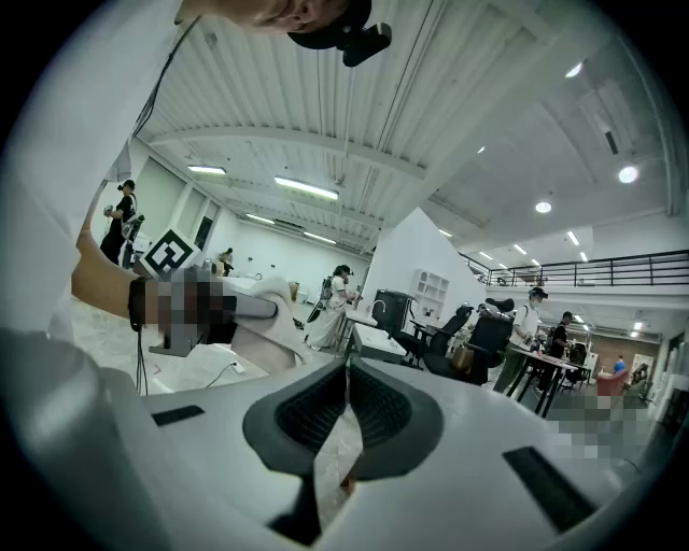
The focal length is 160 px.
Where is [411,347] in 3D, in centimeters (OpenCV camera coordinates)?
(83.9, 96.1, 193.9)

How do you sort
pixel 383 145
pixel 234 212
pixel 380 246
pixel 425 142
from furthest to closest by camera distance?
pixel 234 212, pixel 380 246, pixel 383 145, pixel 425 142

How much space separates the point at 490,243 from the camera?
18.701 ft

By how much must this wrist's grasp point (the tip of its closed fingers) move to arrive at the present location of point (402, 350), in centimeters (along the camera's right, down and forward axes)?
(51.3, 66.0, 128.1)

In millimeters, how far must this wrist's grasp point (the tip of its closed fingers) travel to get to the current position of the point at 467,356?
1764

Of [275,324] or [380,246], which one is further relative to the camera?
[380,246]

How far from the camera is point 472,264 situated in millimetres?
6493

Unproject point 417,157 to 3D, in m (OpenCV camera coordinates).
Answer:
(0.917, -1.538, 1.778)

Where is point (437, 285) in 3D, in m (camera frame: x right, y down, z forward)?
(2.616, 0.346, 4.363)

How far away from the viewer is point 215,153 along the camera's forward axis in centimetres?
256.0

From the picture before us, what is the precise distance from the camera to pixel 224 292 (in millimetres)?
193

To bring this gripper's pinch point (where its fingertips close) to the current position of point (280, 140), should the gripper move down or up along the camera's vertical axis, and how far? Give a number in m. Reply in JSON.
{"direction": "up", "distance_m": 1.975}

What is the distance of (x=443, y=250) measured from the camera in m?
4.515

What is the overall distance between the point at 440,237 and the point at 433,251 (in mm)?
589

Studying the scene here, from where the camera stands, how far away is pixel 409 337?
6.806ft

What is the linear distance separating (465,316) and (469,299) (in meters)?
3.665

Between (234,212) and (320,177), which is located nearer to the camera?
(320,177)

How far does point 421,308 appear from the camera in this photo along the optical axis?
14.138 ft

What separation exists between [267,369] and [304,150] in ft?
10.047

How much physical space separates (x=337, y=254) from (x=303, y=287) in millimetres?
1864

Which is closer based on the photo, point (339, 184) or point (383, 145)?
point (383, 145)

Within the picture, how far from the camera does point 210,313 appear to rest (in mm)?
191

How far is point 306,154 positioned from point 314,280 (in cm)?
447.4

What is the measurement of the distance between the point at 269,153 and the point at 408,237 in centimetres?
385.0

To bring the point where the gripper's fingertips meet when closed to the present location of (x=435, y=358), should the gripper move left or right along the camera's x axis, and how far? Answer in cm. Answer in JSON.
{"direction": "right", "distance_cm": 93.1}

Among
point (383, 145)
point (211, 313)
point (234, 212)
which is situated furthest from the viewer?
point (234, 212)

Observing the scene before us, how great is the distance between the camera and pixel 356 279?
6.339m
